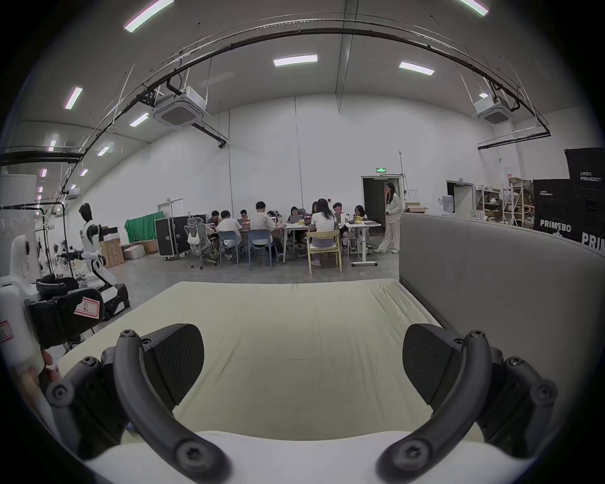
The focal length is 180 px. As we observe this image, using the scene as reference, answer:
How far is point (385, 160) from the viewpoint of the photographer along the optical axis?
5525 mm

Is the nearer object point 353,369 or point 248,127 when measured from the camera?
point 353,369

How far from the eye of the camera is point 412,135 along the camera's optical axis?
520.4 cm

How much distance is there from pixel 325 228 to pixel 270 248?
112.4 centimetres

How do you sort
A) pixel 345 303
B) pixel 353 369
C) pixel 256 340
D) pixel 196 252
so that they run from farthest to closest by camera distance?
pixel 196 252 > pixel 345 303 > pixel 256 340 > pixel 353 369

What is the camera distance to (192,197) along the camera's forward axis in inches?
248.20

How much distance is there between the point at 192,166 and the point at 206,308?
7.29 meters

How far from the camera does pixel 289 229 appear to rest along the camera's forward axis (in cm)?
363.3

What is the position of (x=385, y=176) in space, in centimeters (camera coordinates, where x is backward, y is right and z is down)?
(-561.3, 292.1, -230.3)

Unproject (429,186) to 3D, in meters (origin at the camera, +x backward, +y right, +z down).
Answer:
(-5.508, 4.862, -2.150)

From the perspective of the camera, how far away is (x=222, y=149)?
587.7 cm

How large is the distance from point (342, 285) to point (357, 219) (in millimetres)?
2278

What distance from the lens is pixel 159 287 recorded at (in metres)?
2.54

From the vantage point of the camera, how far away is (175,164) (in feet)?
20.00

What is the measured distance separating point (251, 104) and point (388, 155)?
5544 mm

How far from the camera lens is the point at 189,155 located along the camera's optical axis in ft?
19.65

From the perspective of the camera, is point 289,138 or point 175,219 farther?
point 289,138

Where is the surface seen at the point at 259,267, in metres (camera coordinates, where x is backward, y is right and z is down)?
(-3.535, -0.859, 0.514)

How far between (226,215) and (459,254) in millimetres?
4004

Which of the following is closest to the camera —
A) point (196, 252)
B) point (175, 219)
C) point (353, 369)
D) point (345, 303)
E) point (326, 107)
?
point (353, 369)

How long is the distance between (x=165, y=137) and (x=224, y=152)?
3.83m

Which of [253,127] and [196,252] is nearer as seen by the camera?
[196,252]

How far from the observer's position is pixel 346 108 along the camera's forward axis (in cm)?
527.1
